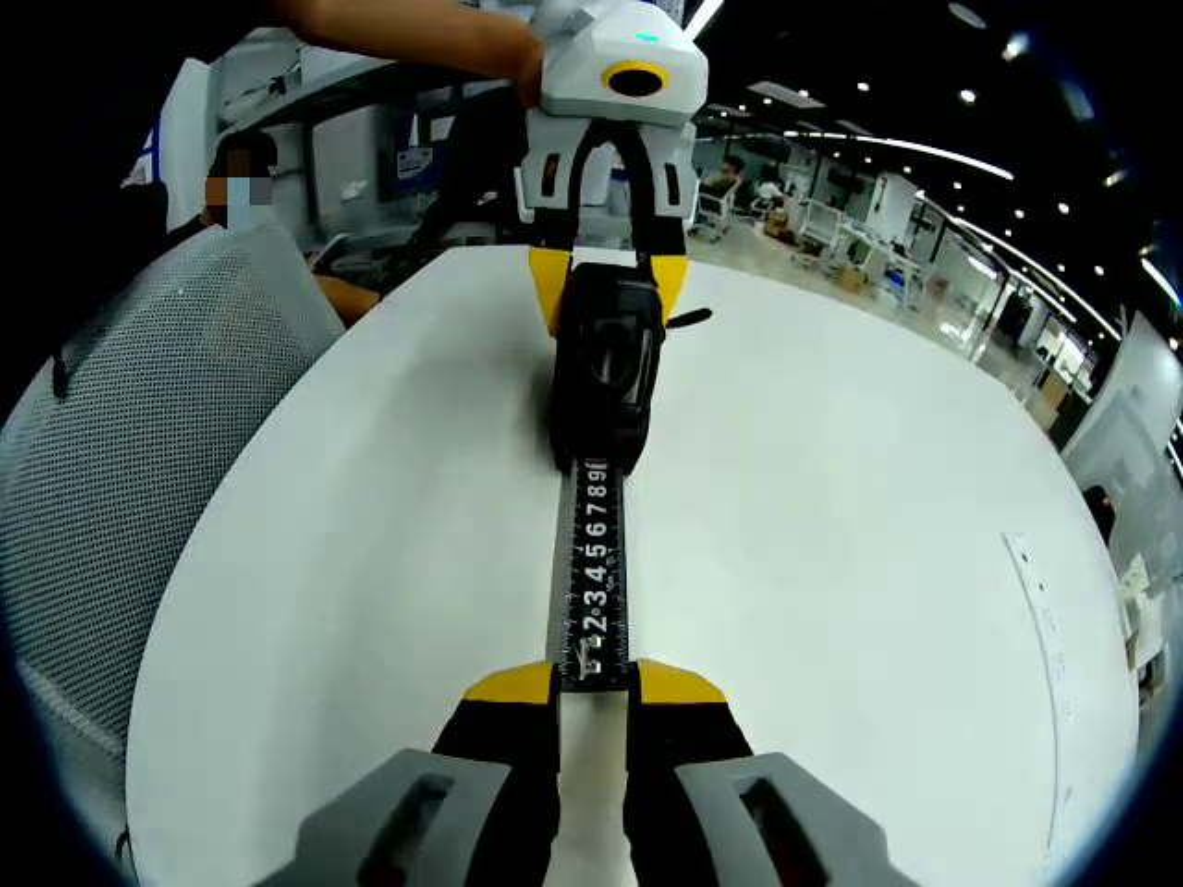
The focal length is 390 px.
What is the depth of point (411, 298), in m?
0.34
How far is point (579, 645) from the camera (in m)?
0.12
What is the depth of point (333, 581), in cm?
13.6
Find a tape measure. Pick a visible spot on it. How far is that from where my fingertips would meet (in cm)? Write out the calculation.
Where the fingertips would meet: at (609, 650), depth ≈ 12.5 cm
Tape measure: at (594, 660), depth ≈ 12.0 cm
Forward = object depth − fingertip depth = 12.0 − 12.5 = -0.5 cm
Right of the fingertips ≈ -0.5 cm
Down from the fingertips ≈ 0.1 cm
Straight-line distance = √(forward² + right² + down²) = √((-0.5)² + (-0.5)² + 0.1²) = 0.7 cm
